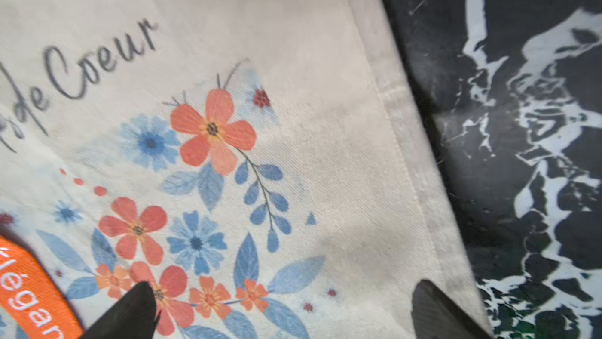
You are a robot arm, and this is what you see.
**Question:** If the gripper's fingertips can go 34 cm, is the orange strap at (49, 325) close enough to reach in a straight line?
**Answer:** Yes

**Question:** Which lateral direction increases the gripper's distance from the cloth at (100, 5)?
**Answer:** Right

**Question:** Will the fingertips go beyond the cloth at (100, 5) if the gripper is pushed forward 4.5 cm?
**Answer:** No

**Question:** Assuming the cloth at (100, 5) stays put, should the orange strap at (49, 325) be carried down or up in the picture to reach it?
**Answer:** Up

